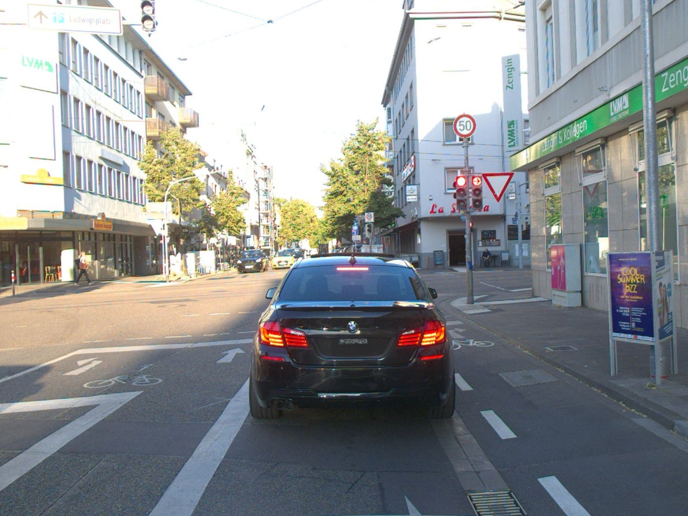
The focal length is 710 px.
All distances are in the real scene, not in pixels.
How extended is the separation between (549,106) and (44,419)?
14174 mm

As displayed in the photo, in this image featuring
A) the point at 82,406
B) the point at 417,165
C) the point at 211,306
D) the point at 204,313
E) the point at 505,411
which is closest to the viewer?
the point at 505,411

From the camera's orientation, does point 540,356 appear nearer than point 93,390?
No

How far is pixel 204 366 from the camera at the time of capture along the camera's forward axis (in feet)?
31.6

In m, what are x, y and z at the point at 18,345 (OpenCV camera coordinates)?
(-5.71, 1.46, 12.66)

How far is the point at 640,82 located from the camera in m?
12.0

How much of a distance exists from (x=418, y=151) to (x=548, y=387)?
40830 mm

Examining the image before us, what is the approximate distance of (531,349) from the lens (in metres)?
9.92

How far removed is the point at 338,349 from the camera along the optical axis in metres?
5.72

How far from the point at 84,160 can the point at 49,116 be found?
14.7ft

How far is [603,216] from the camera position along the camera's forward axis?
1491 cm

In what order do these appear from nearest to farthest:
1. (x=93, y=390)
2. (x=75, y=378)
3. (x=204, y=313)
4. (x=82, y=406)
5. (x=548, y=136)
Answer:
(x=82, y=406), (x=93, y=390), (x=75, y=378), (x=548, y=136), (x=204, y=313)

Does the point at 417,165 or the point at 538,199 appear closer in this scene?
the point at 538,199

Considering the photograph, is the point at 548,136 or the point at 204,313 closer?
the point at 548,136

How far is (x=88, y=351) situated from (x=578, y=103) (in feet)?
36.0

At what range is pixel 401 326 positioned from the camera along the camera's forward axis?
566cm

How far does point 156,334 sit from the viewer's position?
44.1ft

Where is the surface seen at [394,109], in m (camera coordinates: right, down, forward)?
(4.75, -13.20, 65.83)

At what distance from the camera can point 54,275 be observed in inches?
1566

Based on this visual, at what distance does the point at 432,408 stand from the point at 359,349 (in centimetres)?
80

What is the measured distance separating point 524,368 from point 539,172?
9.99 meters

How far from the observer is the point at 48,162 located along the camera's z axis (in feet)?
119

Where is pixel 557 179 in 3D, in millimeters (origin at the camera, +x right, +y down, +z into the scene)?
(5395, -1898, 17672)
